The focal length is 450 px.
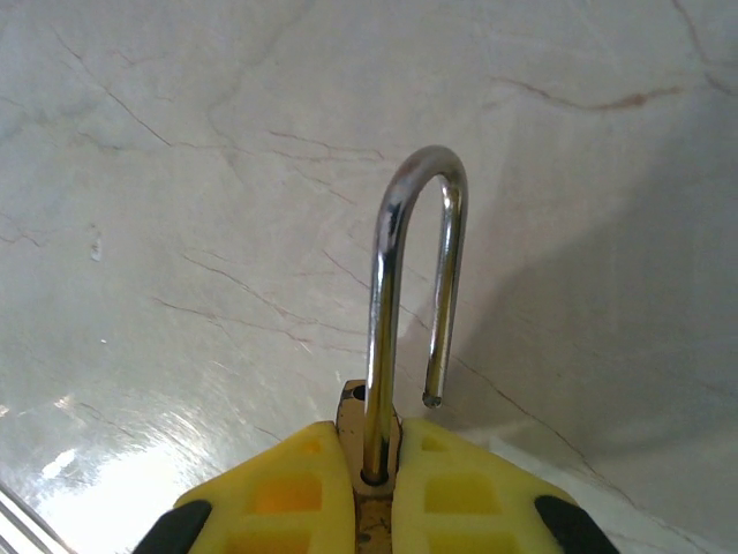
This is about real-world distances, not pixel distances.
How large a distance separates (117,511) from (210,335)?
115 mm

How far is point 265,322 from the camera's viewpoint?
0.407ft

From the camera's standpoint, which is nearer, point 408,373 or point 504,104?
point 504,104

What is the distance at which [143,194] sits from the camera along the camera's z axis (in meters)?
0.137

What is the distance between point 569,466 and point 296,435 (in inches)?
2.19

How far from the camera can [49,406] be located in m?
0.200

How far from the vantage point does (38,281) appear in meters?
0.180

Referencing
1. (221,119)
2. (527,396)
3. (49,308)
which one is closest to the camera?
(527,396)

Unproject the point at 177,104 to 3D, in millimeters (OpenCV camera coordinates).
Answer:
(-51, -47, 122)

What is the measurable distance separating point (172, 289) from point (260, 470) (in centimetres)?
8.5

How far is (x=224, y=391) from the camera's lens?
0.456 feet

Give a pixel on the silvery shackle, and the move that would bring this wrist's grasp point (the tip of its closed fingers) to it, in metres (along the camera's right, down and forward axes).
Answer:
[391,290], offset (0.003, -0.033, -0.025)

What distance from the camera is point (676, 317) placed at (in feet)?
0.252

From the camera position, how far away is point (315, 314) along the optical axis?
0.377 ft

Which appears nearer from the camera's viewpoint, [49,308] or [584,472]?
[584,472]

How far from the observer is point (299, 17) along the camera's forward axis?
0.099m

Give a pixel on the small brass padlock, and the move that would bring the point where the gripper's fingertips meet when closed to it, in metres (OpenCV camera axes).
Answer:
[371, 468], offset (0.000, -0.005, -0.021)

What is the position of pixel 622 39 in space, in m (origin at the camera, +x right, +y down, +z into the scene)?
(0.041, -0.038, 0.072)

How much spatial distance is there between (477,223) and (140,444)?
0.502ft
